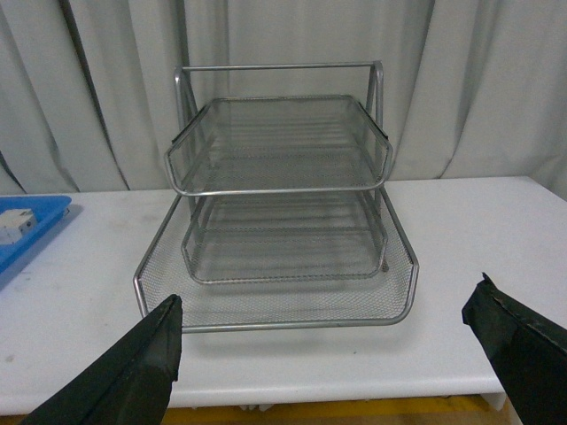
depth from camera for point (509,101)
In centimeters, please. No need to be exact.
64
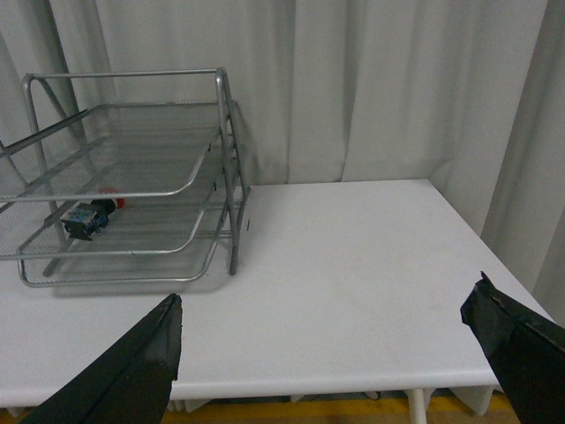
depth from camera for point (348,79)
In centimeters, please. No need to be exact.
65
